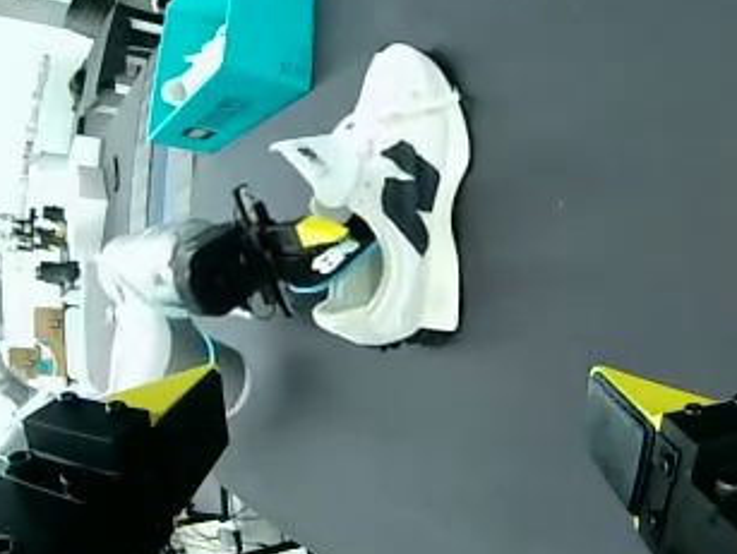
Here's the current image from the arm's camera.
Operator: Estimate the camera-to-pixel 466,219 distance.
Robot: 449 millimeters
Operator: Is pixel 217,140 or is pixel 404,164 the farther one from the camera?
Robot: Pixel 217,140
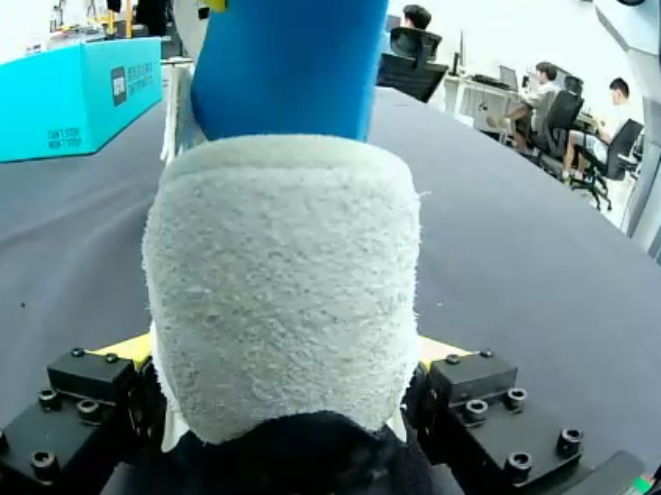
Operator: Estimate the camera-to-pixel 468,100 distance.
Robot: 2753 millimeters
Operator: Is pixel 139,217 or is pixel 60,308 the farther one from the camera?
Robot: Pixel 139,217
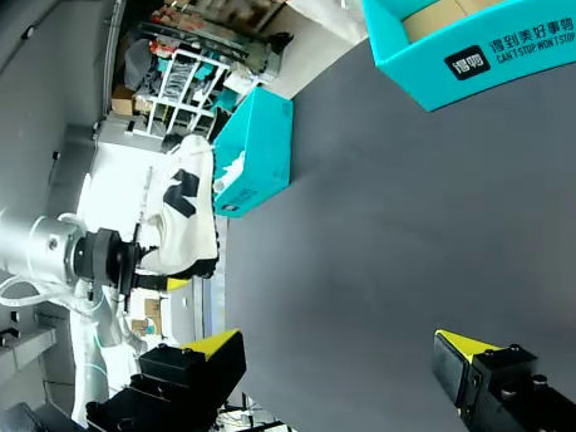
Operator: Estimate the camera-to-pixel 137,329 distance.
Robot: 3638 millimeters
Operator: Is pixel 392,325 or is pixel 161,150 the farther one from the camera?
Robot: Pixel 161,150
